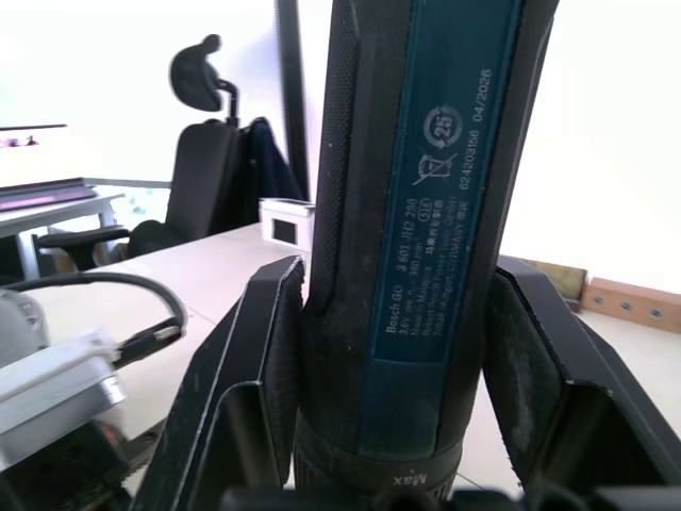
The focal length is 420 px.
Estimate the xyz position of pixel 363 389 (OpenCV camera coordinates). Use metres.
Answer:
(0.004, 0.025, 0.075)

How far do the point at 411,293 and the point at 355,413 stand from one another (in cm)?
2.6

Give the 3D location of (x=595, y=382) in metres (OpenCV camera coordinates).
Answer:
(0.035, 0.018, 0.057)

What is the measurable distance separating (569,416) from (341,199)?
47mm

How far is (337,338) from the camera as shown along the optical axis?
74 millimetres

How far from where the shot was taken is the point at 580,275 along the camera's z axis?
0.522 meters

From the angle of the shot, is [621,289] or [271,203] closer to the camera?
[621,289]

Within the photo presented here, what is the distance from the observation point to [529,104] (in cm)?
6.2

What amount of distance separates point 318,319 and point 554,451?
4.3 cm

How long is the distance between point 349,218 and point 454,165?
1.8 centimetres

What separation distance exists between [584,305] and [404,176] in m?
0.542

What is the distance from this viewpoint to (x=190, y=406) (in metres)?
0.057

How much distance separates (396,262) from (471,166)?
0.062 feet

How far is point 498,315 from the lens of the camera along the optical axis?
0.073 m

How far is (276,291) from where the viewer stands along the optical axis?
0.075m

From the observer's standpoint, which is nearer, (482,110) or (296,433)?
(482,110)

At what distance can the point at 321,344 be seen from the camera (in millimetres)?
76

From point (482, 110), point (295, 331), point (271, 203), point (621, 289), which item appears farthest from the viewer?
point (271, 203)

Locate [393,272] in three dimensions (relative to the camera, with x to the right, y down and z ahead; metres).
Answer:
(0.009, 0.003, 0.067)

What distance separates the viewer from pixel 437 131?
0.061 metres

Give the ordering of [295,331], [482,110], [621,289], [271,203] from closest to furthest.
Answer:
[482,110]
[295,331]
[621,289]
[271,203]

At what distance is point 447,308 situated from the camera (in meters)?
0.069
